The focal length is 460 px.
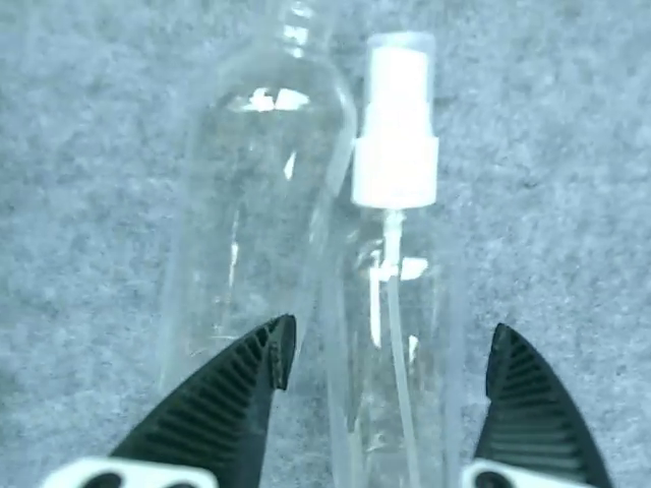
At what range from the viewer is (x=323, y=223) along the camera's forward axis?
0.147 m

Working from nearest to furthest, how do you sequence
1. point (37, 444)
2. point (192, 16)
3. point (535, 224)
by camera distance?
point (192, 16), point (535, 224), point (37, 444)

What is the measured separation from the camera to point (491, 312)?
0.522ft

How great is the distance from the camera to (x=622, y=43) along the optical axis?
5.25 inches

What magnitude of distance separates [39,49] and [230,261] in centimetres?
8.1

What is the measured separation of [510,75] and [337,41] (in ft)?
0.169

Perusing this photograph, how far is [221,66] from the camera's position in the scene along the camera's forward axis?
0.132m

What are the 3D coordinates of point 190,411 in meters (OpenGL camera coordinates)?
(-0.028, -0.032, -0.089)

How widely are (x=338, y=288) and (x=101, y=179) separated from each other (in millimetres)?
82

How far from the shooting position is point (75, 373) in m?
0.161

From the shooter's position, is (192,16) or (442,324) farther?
(442,324)

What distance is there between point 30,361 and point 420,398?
13.9 cm

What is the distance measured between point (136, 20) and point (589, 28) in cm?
12.8

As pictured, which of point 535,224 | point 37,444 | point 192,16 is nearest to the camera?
point 192,16

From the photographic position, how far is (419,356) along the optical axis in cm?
16.4

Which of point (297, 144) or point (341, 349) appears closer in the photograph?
point (297, 144)

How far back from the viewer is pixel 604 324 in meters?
0.162

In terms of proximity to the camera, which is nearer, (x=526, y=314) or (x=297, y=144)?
(x=297, y=144)

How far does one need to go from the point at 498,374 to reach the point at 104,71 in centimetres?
13.2

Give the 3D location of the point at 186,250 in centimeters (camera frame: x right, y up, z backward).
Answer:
(-4.9, -0.2, -14.9)

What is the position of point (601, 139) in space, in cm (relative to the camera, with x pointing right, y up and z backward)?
(8.1, 3.2, -14.2)

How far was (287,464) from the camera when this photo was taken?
0.177 meters

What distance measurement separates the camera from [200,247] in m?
0.148
